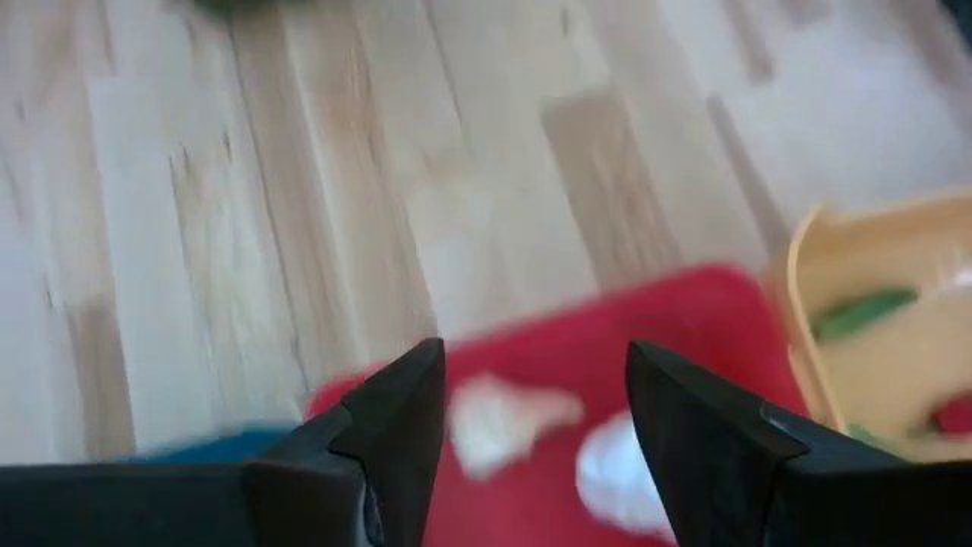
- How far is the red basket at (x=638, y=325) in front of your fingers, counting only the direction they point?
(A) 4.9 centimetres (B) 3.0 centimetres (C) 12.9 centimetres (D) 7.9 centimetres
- (C)
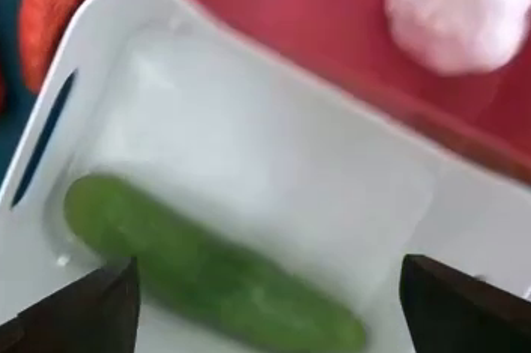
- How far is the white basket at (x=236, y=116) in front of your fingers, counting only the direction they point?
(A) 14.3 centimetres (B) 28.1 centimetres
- (A)
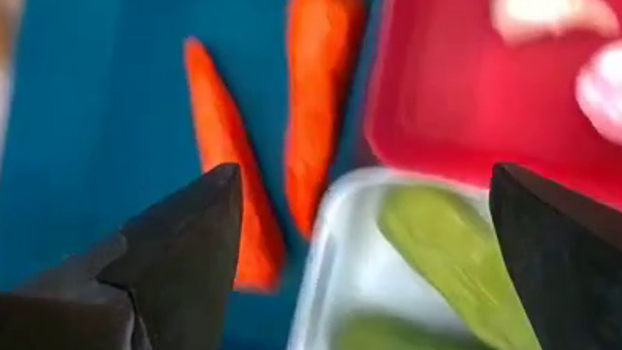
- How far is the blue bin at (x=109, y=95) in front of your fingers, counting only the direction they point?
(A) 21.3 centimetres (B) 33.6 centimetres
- (A)
